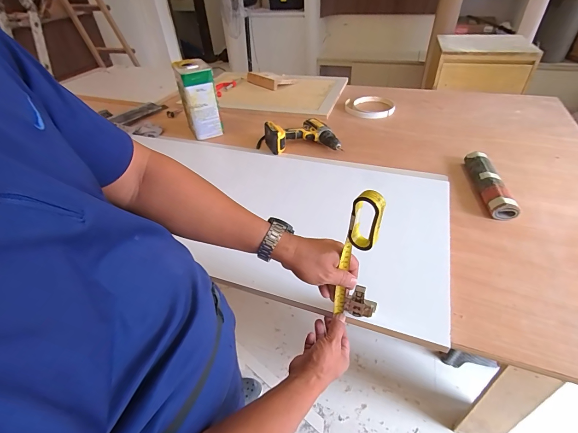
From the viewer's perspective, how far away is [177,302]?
0.308 meters

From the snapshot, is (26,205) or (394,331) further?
(394,331)

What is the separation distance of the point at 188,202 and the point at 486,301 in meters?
0.542

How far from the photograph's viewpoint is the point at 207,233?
41.7 cm

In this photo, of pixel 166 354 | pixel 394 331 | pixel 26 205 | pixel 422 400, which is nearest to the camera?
pixel 26 205

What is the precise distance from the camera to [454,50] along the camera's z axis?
1.563m

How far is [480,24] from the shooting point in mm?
2025

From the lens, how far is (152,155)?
0.390 m

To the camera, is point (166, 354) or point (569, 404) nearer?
point (166, 354)

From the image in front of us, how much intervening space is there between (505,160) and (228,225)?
0.857 meters

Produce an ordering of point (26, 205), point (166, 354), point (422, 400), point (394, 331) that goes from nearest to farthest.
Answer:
1. point (26, 205)
2. point (166, 354)
3. point (394, 331)
4. point (422, 400)

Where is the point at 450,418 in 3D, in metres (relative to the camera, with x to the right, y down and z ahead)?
(0.562, 0.701, 1.068)

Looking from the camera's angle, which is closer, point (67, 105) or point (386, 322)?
point (67, 105)

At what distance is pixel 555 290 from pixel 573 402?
75.8 centimetres

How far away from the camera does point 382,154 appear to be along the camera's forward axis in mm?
952

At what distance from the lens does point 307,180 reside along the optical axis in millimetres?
949

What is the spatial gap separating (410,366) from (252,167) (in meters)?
1.005

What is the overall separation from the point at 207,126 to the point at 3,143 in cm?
94.7

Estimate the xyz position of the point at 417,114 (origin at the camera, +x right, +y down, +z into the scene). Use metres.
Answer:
(0.483, -0.383, 1.156)

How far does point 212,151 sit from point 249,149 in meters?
0.133

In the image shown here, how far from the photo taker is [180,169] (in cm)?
40.0

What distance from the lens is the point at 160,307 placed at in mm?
289

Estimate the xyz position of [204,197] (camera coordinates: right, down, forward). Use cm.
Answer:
(-11.1, -2.5, 40.4)
